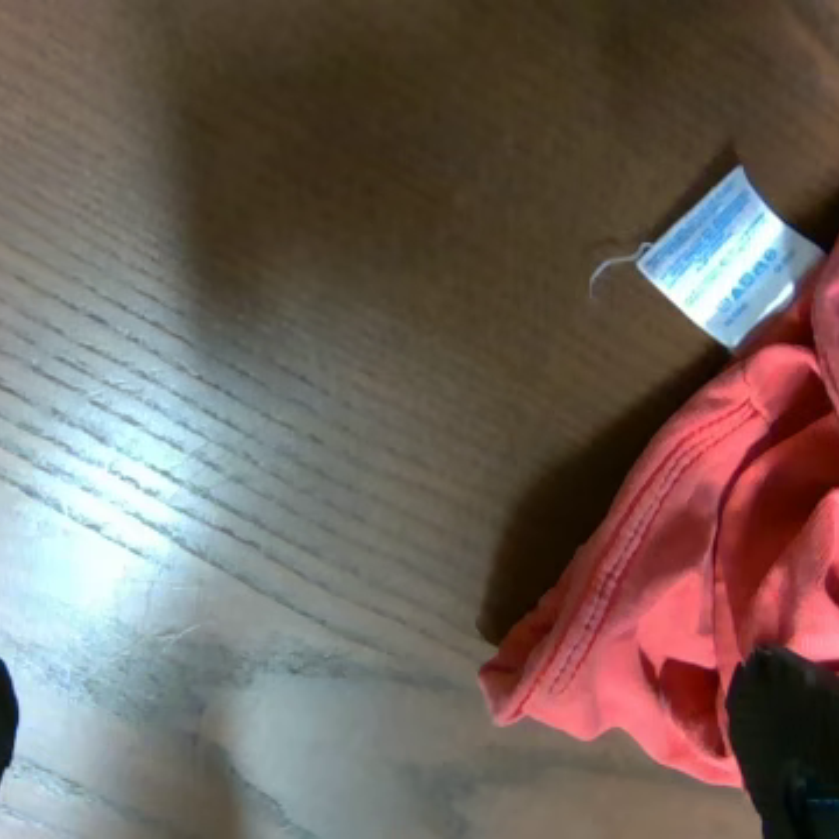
- In your own frame, how far and which ways do you need to move to touch the white label? Give it in centimeters. Roughly is fine. Answer in a sentence.
- Expressed in the hand's own frame, the displacement to the white label is 9cm to the right, 2cm up and 12cm forward.
